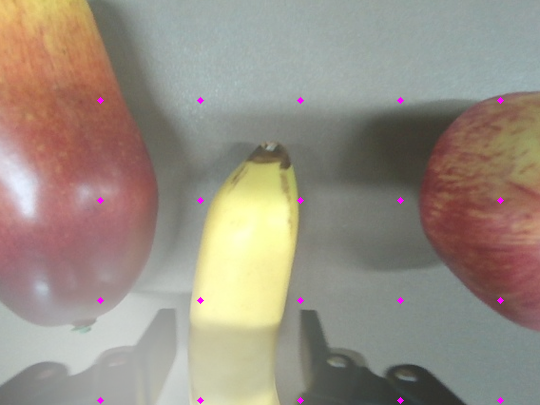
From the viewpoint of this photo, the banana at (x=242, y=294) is one hundred twenty-six millimetres away.
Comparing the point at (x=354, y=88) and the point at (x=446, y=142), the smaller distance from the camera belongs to the point at (x=446, y=142).
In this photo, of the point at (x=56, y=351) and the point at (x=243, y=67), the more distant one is the point at (x=56, y=351).
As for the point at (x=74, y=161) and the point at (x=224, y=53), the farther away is the point at (x=224, y=53).
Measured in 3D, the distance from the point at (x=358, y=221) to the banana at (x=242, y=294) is sixty millimetres.
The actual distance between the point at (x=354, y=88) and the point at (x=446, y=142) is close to forty-one millimetres.
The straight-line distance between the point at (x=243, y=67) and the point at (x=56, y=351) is one hundred fifty-eight millimetres.
